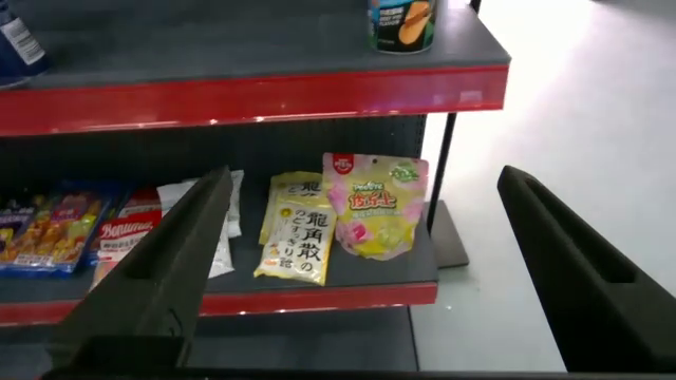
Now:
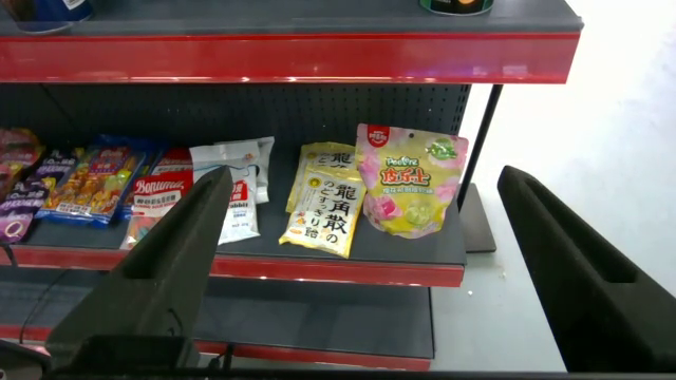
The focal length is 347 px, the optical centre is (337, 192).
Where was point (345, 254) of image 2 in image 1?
[321, 282]
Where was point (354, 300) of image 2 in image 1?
[335, 327]
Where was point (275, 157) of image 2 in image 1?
[245, 190]
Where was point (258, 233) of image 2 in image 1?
[232, 268]
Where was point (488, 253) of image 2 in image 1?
[462, 267]
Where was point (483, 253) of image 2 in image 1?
[456, 268]
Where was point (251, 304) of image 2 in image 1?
[230, 342]
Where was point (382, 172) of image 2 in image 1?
[351, 198]
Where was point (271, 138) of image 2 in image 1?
[241, 172]
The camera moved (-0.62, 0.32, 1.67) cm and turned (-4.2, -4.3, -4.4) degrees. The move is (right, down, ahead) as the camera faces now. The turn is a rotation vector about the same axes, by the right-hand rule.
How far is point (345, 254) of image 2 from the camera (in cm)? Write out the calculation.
In image 1: (321, 282)
Lens distortion: small
With the camera's turn undone = (321, 282) rotated by (4.2, 4.3, 4.4) degrees = (341, 255)
Parallax in x = 341 - 345 = -4 px, too small to triangulate
Depth ≈ 60.9 cm
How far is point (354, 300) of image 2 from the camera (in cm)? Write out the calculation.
In image 1: (335, 327)
Lens distortion: small
With the camera's turn undone = (335, 327) rotated by (4.2, 4.3, 4.4) degrees = (352, 299)
Parallax in x = 352 - 354 = -2 px, too small to triangulate
Depth ≈ 97.9 cm
